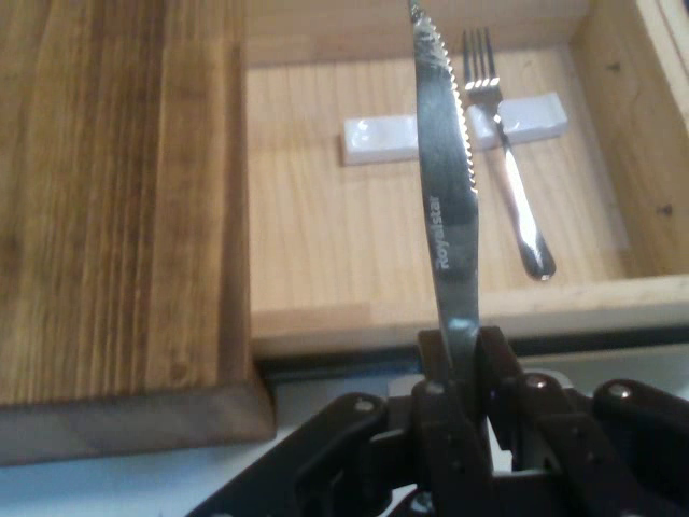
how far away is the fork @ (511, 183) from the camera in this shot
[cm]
The camera is 50.0 cm from the fork @ (511, 183).

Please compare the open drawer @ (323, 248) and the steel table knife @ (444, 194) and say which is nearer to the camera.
The steel table knife is closest.

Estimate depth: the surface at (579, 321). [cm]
Roughly 38.2 cm.

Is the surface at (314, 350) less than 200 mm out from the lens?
no

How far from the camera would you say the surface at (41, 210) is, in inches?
Depth: 14.1 in.

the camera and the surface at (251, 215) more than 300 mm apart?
yes

